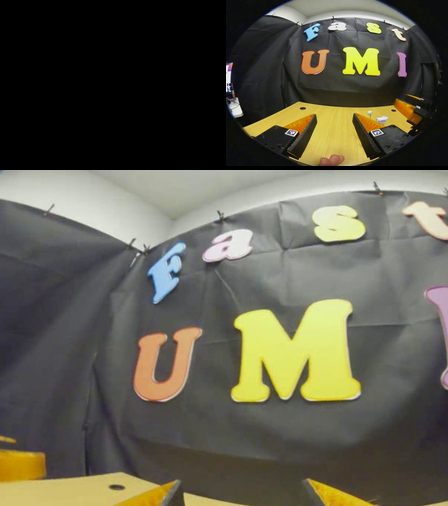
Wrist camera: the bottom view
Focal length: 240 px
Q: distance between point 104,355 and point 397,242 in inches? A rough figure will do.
54 in
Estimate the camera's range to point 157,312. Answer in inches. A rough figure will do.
40 in
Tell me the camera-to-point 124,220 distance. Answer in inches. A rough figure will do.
62 in
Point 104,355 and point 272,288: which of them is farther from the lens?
point 104,355
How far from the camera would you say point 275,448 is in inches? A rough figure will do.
19 in
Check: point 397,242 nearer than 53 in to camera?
yes
